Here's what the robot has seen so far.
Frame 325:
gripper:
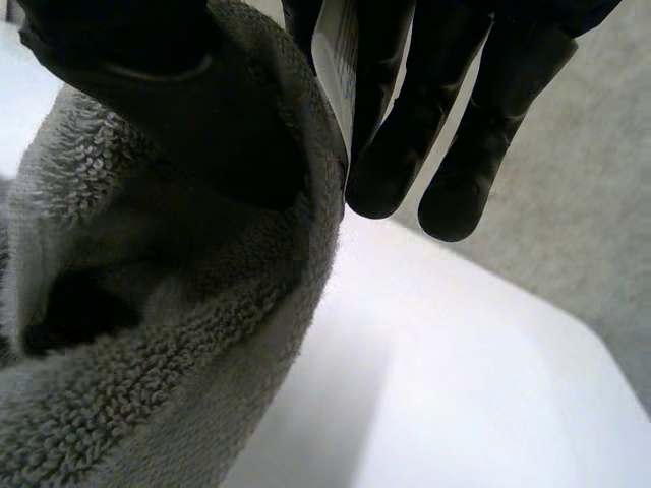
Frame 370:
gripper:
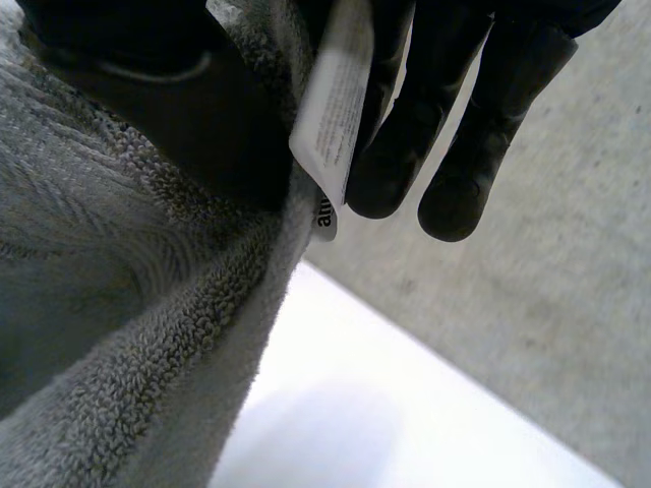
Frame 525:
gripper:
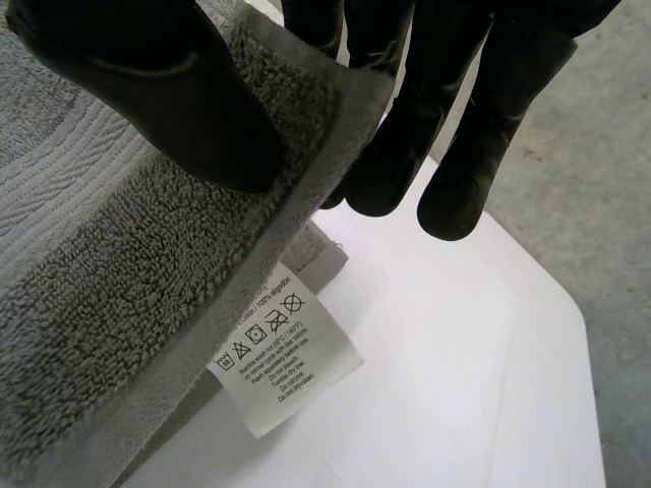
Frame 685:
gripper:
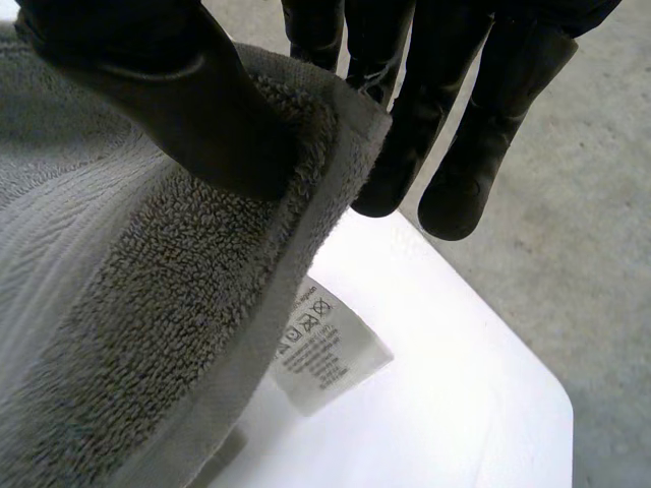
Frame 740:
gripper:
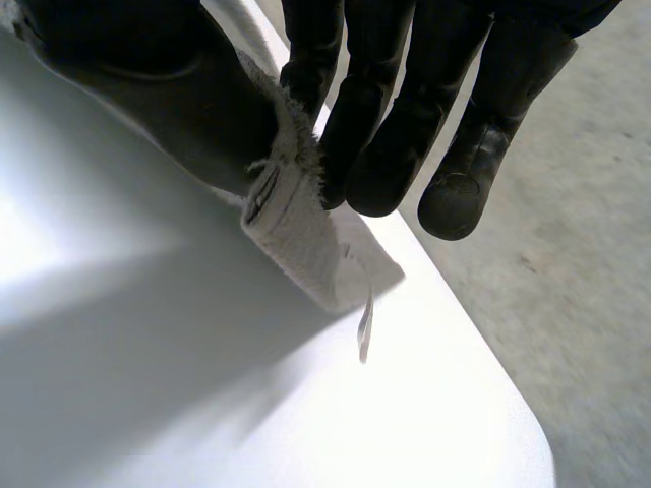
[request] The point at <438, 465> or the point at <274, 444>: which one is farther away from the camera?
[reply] The point at <438, 465>, I'd say.
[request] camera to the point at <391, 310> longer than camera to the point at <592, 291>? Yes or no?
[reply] no
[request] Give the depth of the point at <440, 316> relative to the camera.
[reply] Maybe 502mm.
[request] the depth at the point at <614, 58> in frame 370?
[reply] That's 504mm.
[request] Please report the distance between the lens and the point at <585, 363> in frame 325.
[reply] Depth: 496mm.
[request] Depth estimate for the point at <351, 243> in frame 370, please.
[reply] About 719mm from the camera.
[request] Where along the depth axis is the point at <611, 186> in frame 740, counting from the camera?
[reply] Its depth is about 487mm.
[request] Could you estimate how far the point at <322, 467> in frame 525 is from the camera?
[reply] Somewhere near 210mm.
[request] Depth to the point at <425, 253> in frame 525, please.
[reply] It's 428mm away.
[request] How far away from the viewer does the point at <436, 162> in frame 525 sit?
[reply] It's 669mm away.
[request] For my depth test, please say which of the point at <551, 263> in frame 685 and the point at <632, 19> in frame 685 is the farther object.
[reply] The point at <551, 263> in frame 685 sits farther back.
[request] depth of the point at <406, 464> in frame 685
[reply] Depth: 358mm.
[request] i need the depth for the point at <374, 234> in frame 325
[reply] The point at <374, 234> in frame 325 sits about 594mm away.
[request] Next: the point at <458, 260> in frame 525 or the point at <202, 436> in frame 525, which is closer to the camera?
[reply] Looks like the point at <202, 436> in frame 525.
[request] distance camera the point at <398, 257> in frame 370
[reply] I'd estimate 681mm.
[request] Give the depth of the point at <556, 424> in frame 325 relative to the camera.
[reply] Roughly 350mm.
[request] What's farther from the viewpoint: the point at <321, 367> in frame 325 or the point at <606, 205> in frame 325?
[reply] I think the point at <606, 205> in frame 325.
